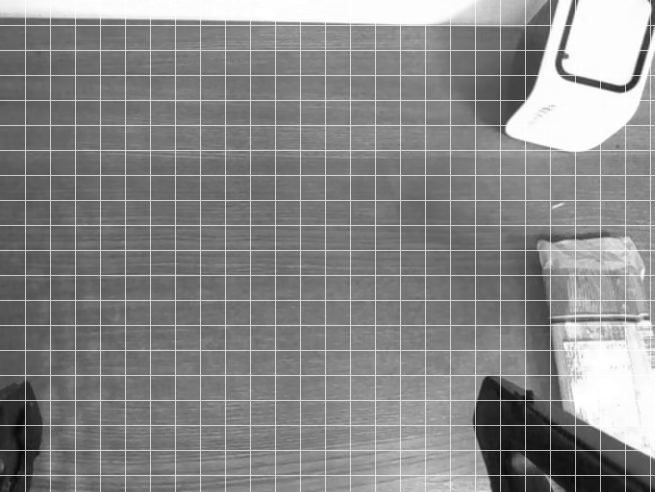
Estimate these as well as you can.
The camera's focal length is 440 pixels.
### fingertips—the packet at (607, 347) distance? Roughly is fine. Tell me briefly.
Approximately 15 inches.

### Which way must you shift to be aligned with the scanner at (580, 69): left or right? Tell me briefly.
Easy: right.

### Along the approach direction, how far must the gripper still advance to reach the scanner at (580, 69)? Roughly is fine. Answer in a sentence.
It's 13 inches.

